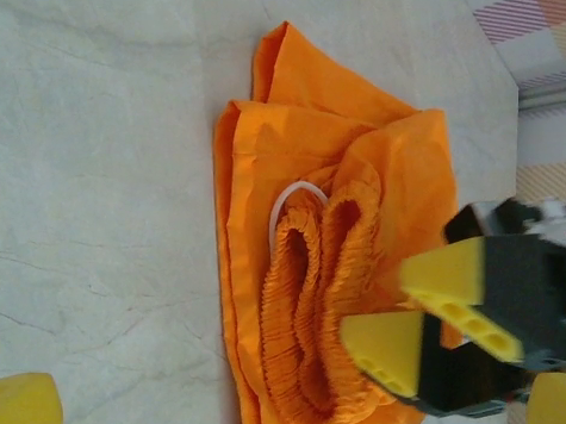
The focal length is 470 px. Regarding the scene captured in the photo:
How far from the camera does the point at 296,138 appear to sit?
31.6cm

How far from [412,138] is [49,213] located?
0.862ft

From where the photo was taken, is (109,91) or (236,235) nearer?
(109,91)

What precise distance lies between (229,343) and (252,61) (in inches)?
7.23

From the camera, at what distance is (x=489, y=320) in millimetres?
197

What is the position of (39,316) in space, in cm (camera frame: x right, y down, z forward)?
(-10.7, 4.6, 20.5)

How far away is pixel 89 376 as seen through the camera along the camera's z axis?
0.22 metres

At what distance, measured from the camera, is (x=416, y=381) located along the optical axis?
11.44 inches

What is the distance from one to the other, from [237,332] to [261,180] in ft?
0.31

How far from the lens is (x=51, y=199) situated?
212 millimetres

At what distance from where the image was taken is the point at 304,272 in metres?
0.31

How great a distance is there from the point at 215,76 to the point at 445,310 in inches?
7.46

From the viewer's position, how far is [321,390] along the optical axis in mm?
303

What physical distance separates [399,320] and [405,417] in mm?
108

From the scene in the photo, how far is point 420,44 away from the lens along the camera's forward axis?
515 mm

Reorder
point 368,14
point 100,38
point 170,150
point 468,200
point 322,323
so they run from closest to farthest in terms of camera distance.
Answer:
point 100,38, point 170,150, point 322,323, point 368,14, point 468,200

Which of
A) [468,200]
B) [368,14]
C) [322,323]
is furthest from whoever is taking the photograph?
[468,200]

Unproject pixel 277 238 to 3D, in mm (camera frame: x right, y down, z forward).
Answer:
(-4, 17, 294)

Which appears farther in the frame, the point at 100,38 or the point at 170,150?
the point at 170,150

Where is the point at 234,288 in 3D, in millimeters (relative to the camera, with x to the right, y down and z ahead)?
(-30, 47, 285)

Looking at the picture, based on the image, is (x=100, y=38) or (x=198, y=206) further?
(x=198, y=206)

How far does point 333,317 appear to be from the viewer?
0.30 metres

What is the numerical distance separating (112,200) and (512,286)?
0.19 meters
